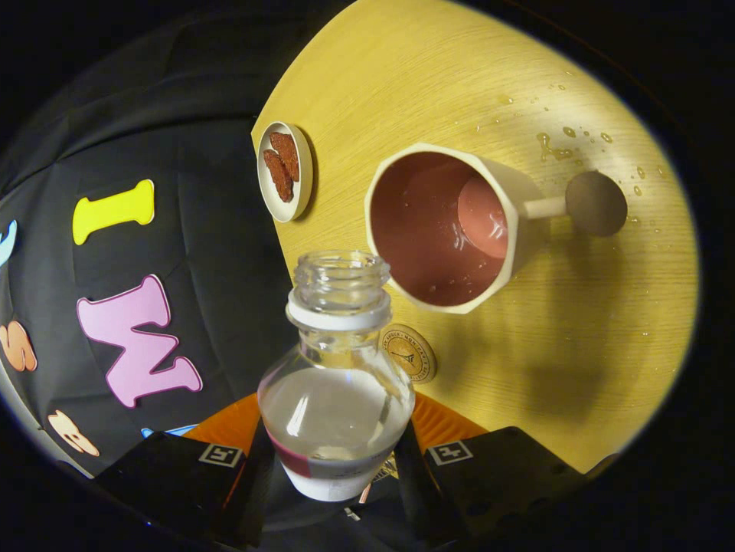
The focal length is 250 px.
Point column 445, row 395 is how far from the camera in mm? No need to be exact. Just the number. 270
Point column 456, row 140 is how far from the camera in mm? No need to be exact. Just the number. 163
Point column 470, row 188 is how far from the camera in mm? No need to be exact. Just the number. 158
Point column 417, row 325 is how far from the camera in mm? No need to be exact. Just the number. 276
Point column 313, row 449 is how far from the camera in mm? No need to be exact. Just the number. 70
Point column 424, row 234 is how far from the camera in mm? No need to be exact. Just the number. 150
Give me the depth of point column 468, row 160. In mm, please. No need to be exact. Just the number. 79
